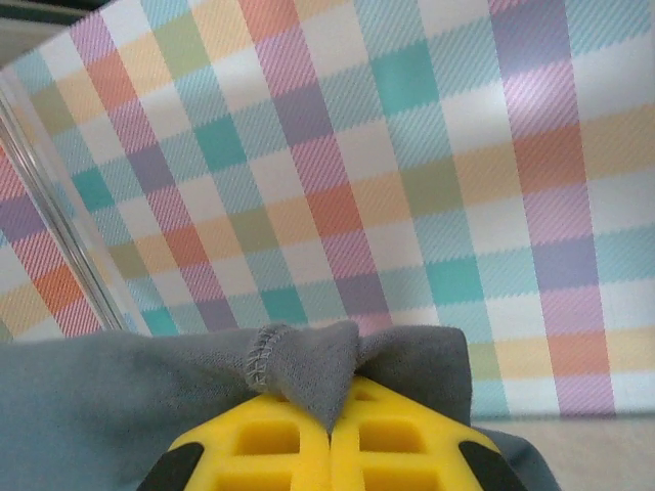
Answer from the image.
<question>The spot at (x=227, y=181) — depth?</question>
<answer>That's 76.7 cm.</answer>
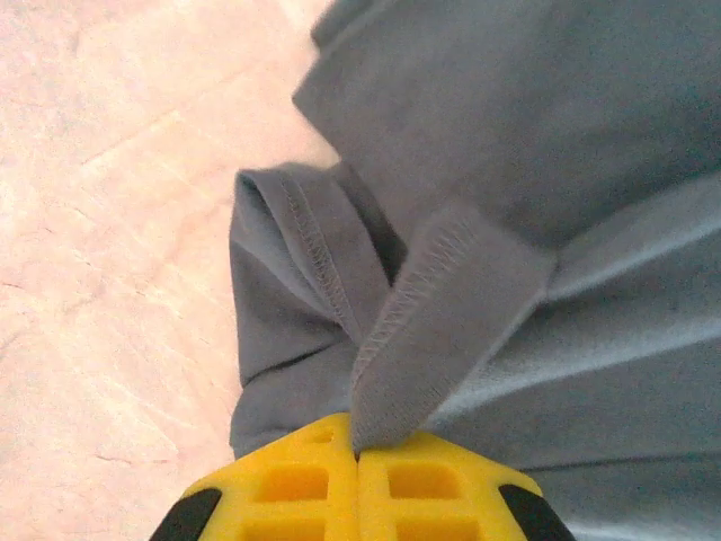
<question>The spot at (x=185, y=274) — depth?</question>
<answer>That's 19.7 cm.</answer>
